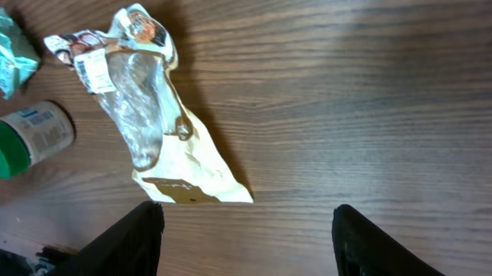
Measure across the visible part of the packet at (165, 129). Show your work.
True span ≈ 20.2 cm
Opposite edges: (102, 32), (213, 201)
Apparent span = √((213 − 102)² + (201 − 32)²) = 202 px
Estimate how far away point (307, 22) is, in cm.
21.7
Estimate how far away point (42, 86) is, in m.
0.384
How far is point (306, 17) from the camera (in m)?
0.216
